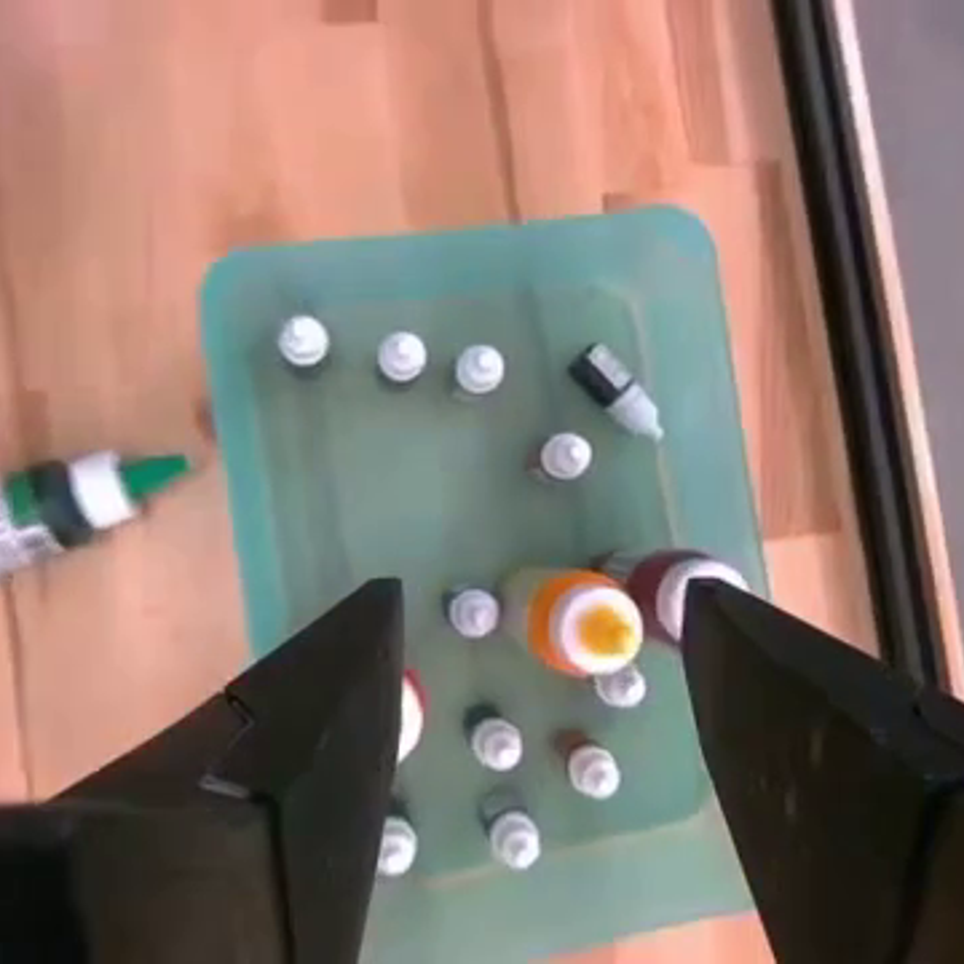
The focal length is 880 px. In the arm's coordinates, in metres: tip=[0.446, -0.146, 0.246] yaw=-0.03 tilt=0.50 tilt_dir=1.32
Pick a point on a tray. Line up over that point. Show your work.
Tray: pixel (435, 459)
Spot straight below the gripper: (437, 600)
Gap right in the image ≈ -0.001 m
Gap up in the image ≈ 0.058 m
Image right, in the arm's axes = (cos(yaw), sin(yaw)) = (cos(-0.03), sin(-0.03)) = (1.000, -0.030)
Image up, in the arm's axes = (-sin(yaw), cos(yaw)) = (0.030, 1.000)
Move = gap right × image right + gap up × image up = -0.001 × (1.000, -0.030) + 0.058 × (0.030, 1.000) = (0.001, 0.058) m
Target = tip + move = (0.446, -0.146) + (0.001, 0.058) = (0.447, -0.088) m
Distance to move = √(0.001² + 0.058²) = 0.058 m
Lined up before the move (within 0.02 m)? 0.058 ≥ 0.02, so no
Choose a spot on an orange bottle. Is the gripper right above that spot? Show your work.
Orange bottle: pixel (579, 622)
Spot straight below the gripper: (437, 600)
Gap right in the image ≈ 0.038 m
Gap up in the image ≈ -0.006 m
Image right, in the arm's axes = (cos(yaw), sin(yaw)) = (cos(-0.03), sin(-0.03)) = (1.000, -0.030)
Image up, in the arm's axes = (-sin(yaw), cos(yaw)) = (0.030, 1.000)
Move = gap right × image right + gap up × image up = 0.038 × (1.000, -0.030) + (-0.006) × (0.030, 1.000) = (0.038, -0.007) m
Target = tip + move = (0.446, -0.146) + (0.038, -0.007) = (0.484, -0.153) m
Distance to move = √(0.038² + (-0.007)²) = 0.039 m
Lined up (within 0.02 m)? 0.039 ≥ 0.02, so no
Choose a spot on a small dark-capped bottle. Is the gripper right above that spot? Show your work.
Small dark-capped bottle: pixel (614, 389)
Spot straight below the gripper: (437, 600)
Gap right in the image ≈ 0.071 m
Gap up in the image ≈ 0.086 m
Image right, in the arm's axes = (cos(yaw), sin(yaw)) = (cos(-0.03), sin(-0.03)) = (1.000, -0.030)
Image up, in the arm's axes = (-sin(yaw), cos(yaw)) = (0.030, 1.000)
Move = gap right × image right + gap up × image up = 0.071 × (1.000, -0.030) + 0.086 × (0.030, 1.000) = (0.074, 0.084) m
Target = tip + move = (0.446, -0.146) + (0.074, 0.084) = (0.520, -0.062) m
Distance to move = √(0.074² + 0.084²) = 0.112 m
Lined up (within 0.02 m)? 0.112 ≥ 0.02, so no
